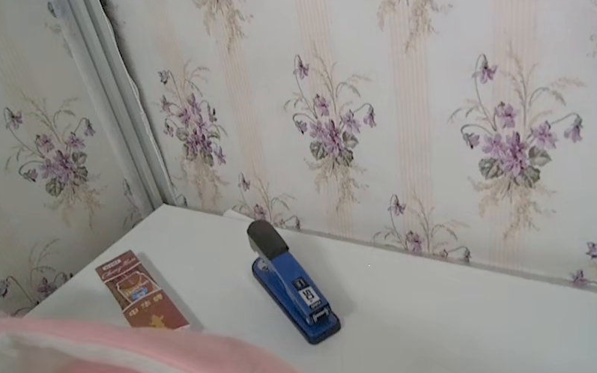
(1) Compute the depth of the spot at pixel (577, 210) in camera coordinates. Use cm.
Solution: Close to 46.9 centimetres.
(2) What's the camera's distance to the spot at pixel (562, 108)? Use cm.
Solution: I'd estimate 44.2 centimetres.
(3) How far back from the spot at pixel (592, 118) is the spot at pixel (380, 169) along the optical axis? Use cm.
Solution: It's 15.1 centimetres farther away.
